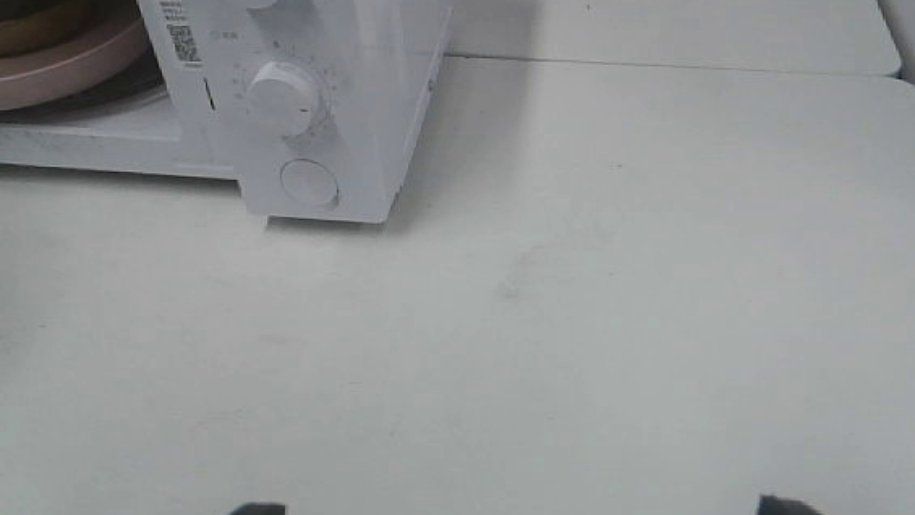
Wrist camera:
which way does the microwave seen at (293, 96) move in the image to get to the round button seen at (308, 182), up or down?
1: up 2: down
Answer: 2
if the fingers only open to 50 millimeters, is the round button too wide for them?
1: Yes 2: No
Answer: 2
